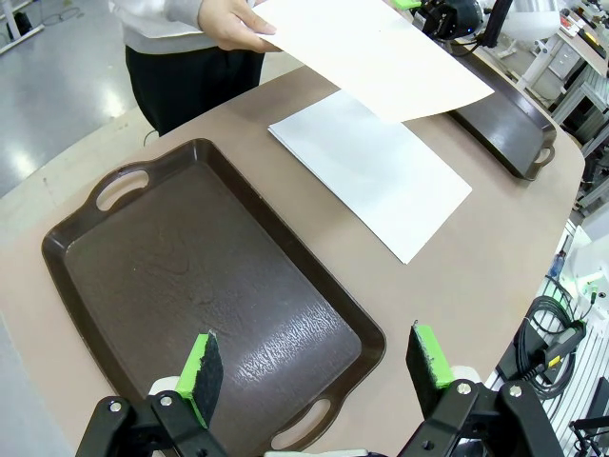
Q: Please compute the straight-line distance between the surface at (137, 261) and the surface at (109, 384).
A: Around 15.8 cm
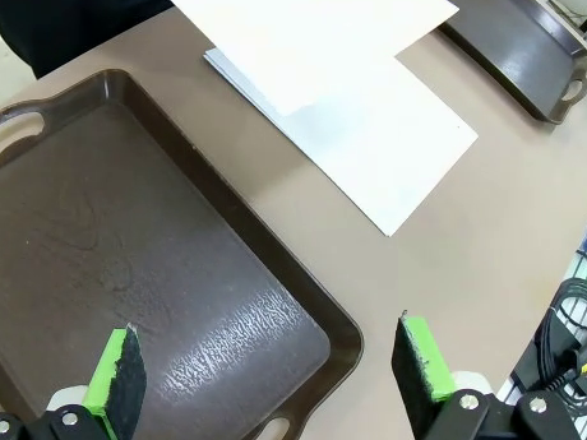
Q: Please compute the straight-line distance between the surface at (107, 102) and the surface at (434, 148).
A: Around 38.3 cm
